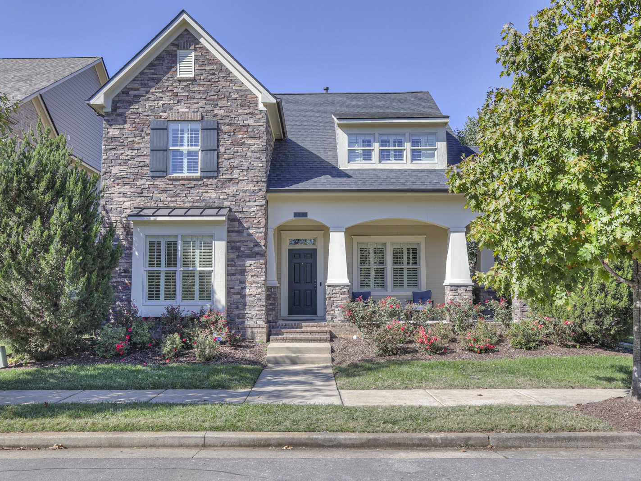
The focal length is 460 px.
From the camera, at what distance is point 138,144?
12.3 m

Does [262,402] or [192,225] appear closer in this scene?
[262,402]

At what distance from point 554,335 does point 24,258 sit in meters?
12.0

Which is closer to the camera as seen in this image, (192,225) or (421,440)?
(421,440)

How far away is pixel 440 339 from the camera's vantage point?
10.6 m

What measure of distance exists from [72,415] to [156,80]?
9291 mm

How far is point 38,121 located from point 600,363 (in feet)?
42.8

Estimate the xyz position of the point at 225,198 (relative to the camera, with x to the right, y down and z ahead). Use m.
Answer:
(-2.51, -1.12, 12.11)

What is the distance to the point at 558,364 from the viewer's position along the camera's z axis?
9.56 m

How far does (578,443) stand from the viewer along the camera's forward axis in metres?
5.57

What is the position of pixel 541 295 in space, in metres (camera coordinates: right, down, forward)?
(3.20, 0.80, 6.80)

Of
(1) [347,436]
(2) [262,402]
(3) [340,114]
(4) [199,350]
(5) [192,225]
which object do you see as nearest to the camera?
(1) [347,436]

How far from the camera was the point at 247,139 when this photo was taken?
1228cm

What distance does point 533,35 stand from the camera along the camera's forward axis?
7072 millimetres

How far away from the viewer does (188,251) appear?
11868 mm

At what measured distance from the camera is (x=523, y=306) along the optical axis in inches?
489

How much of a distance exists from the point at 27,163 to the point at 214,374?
6.15 metres

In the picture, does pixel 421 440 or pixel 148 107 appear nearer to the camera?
pixel 421 440

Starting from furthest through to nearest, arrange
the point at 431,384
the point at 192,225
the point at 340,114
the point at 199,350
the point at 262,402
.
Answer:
the point at 340,114 > the point at 192,225 > the point at 199,350 > the point at 431,384 > the point at 262,402

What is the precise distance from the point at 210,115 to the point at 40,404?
8.24 meters

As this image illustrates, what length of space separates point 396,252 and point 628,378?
7.63 m

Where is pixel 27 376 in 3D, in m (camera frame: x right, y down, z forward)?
(-5.40, 2.49, 8.33)

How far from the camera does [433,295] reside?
48.8ft
